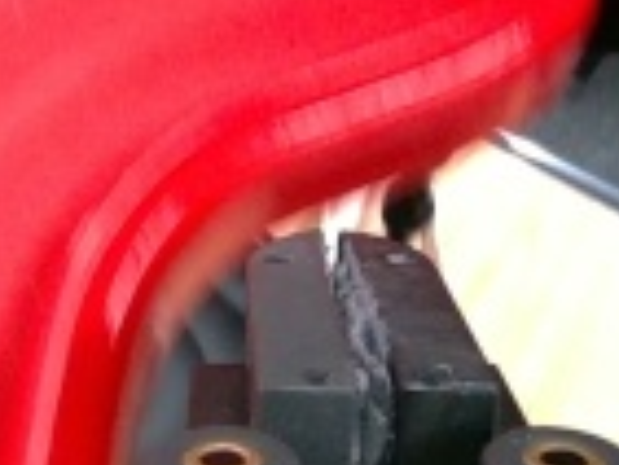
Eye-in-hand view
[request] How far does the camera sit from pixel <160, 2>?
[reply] 16.8cm
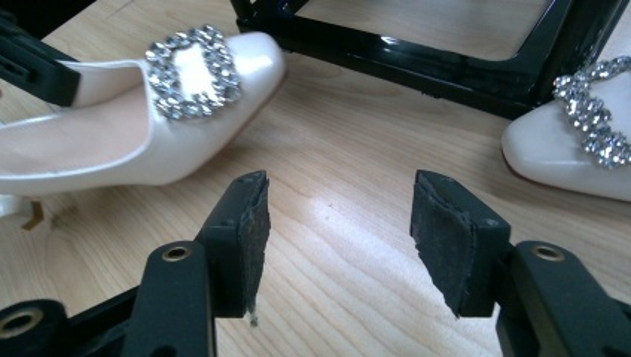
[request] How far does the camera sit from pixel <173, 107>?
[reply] 16.5cm
